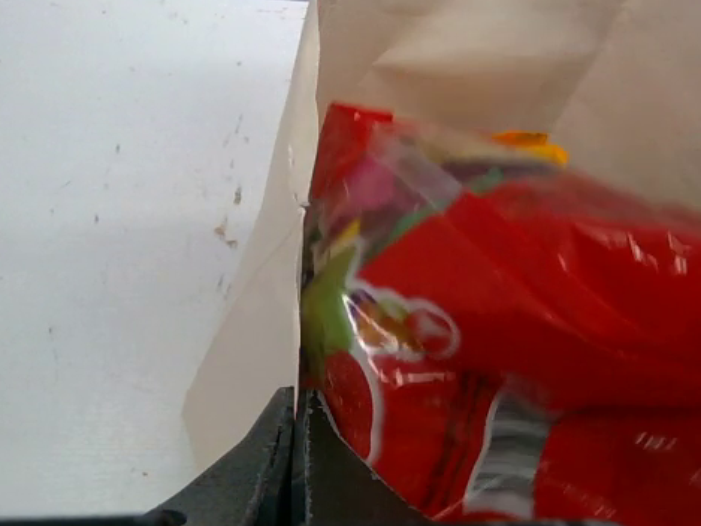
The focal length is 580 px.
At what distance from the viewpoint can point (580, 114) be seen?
302 millimetres

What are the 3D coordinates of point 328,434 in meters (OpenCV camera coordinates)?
(-0.004, 0.032, 0.108)

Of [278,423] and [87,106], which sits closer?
[278,423]

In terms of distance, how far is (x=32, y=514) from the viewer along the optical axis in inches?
13.94

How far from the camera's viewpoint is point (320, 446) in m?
0.101

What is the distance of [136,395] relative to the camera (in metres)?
0.392

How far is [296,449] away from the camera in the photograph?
0.100 metres

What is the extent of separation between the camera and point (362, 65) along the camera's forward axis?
0.280 metres

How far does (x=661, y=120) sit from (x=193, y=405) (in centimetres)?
32.1

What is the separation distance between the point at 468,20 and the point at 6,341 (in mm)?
354

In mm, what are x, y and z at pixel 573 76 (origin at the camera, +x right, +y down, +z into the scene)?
(109, -91, 294)

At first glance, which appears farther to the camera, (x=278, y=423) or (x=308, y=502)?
(x=278, y=423)

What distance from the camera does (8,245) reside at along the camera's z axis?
0.415m

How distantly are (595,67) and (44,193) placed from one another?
0.381 m

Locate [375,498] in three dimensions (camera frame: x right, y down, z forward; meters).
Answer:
(0.003, 0.033, 0.079)

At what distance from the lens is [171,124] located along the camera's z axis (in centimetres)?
47.4

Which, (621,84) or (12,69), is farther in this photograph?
(12,69)

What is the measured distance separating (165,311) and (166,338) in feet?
0.066

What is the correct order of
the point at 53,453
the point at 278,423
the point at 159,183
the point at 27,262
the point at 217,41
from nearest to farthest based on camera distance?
the point at 278,423
the point at 53,453
the point at 27,262
the point at 159,183
the point at 217,41

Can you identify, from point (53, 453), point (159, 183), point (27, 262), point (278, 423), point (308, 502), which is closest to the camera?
point (308, 502)

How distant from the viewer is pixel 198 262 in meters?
0.435

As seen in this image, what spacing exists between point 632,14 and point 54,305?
0.390 m
